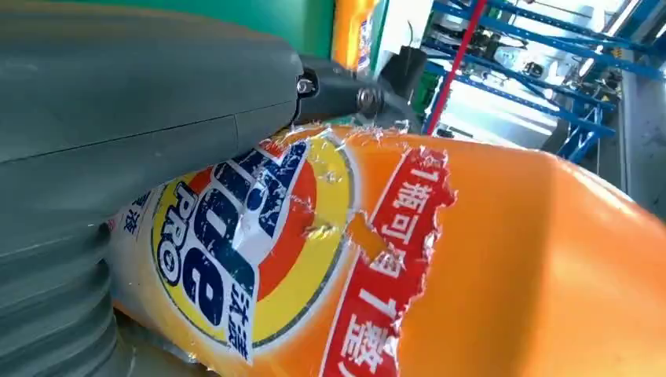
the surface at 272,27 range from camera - 506 mm
